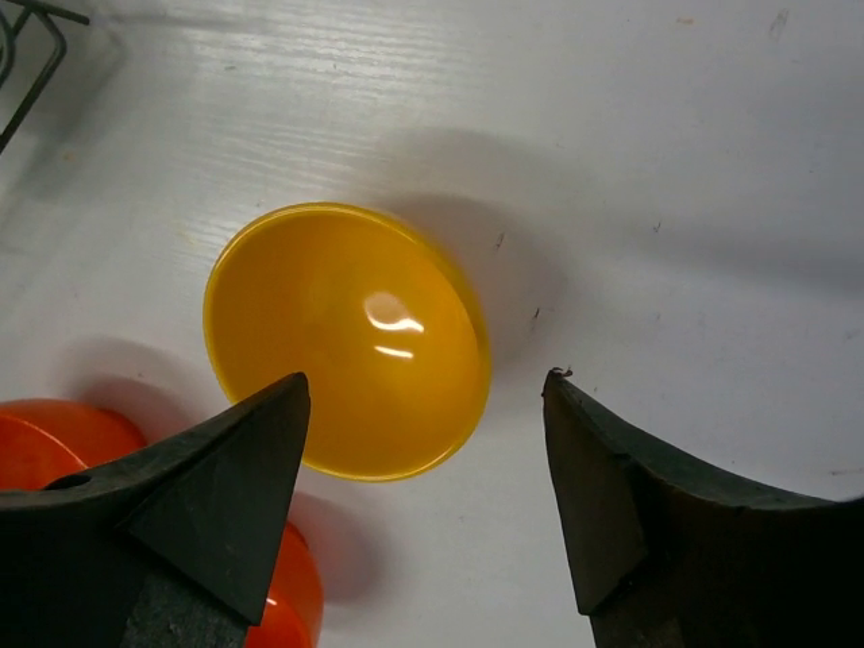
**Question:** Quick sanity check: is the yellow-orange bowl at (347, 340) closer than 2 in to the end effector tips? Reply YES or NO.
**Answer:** NO

